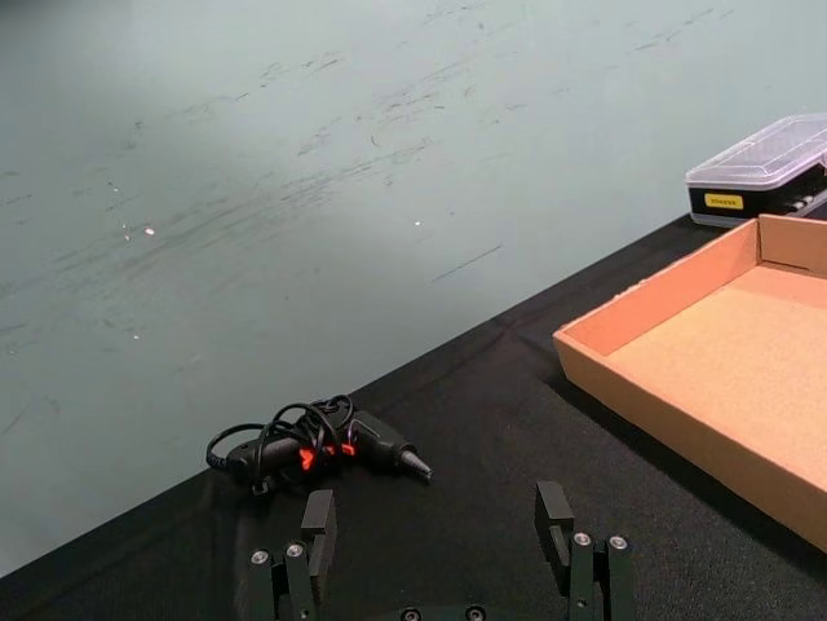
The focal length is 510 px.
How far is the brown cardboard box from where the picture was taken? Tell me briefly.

12.9 in.

